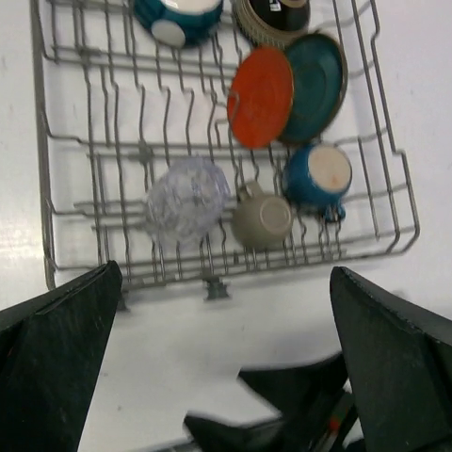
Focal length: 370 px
Q: Estimate the beige cup at pixel <262, 218>'s real width, not how big it looks in the image. (in mm)
A: Approx. 68 mm.
Q: The blue mug at pixel <318, 173> — how wide is it in reality? (in mm)
A: Approx. 85 mm.
Q: Compute the depth of the blue mug at pixel <318, 173> in camera coordinates. (in mm)
A: Approx. 447 mm.
Q: The beige cup at pixel <262, 218> from the orange-red plate at pixel <260, 99>, distance? (in mm)
A: Approx. 147 mm.
